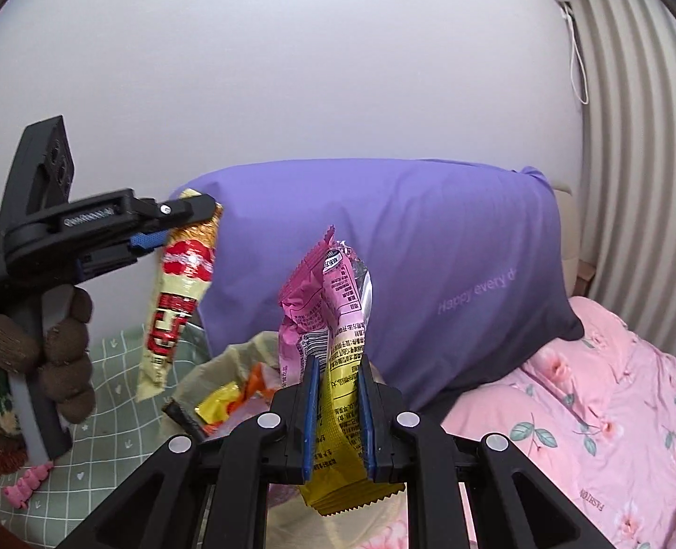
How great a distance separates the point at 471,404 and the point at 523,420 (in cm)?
12.9

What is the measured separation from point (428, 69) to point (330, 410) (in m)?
0.721

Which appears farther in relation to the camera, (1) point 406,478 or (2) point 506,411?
(2) point 506,411

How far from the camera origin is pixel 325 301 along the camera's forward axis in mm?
126

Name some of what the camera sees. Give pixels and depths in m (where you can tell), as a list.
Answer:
- yellow wrapper (342, 446): 0.089 m
- brown knitted glove (59, 352)
- small pink wrapper (28, 483)
- trash bag (222, 366): 0.293 m
- green checked sheet (114, 427): 0.296 m
- pink floral quilt (592, 422)

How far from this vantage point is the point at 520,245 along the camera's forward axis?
0.625 m

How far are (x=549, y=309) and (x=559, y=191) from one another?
0.498 meters

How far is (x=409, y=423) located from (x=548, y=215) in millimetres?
947

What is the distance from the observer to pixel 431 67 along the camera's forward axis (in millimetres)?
534

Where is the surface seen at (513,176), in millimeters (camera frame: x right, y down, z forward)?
(520, -299, 717)

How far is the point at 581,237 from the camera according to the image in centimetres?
111.4

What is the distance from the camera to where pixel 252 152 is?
0.443 meters

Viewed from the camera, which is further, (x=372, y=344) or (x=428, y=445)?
(x=372, y=344)

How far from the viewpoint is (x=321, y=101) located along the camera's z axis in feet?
1.512

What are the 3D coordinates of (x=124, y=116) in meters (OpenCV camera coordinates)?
(-0.332, -0.256, 0.314)

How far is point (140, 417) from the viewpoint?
31.3 cm

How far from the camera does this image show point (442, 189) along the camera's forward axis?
52.8 cm

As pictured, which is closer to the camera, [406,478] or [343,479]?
[406,478]
